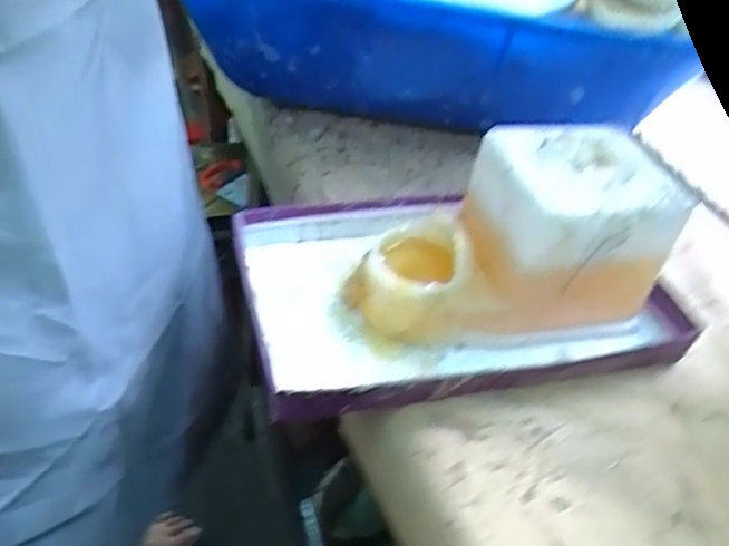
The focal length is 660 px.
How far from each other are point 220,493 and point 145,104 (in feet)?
2.625

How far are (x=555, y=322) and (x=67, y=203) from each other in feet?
1.073

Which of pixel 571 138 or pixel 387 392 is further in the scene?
pixel 571 138

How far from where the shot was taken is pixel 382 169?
62.8cm

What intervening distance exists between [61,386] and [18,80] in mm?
181

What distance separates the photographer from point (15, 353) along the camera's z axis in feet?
1.150

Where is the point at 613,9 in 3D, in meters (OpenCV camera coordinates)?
(0.219, -0.232, 0.580)

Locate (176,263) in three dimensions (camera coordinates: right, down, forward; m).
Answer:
(-0.139, -0.007, 0.488)

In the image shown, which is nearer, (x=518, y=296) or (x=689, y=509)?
(x=689, y=509)

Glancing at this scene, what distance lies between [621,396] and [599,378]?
0.061 ft

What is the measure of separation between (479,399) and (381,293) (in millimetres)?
95

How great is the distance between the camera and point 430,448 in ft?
1.330

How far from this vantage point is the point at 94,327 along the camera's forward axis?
404mm

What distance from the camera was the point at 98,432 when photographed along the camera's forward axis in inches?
17.32

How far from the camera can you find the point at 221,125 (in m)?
1.259

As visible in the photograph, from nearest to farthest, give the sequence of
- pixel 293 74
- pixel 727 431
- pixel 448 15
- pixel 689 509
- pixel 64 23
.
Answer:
1. pixel 64 23
2. pixel 689 509
3. pixel 727 431
4. pixel 448 15
5. pixel 293 74

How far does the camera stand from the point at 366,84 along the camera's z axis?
0.646 m

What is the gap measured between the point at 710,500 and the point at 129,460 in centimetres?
39.5

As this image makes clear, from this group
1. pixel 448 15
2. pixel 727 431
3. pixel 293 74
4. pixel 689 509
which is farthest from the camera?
pixel 293 74

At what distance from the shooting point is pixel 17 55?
11.27 inches

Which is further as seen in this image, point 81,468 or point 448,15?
point 448,15

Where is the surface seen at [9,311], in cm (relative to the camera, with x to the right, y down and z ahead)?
(-18.2, 2.0, 33.7)

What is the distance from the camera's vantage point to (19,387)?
0.362m
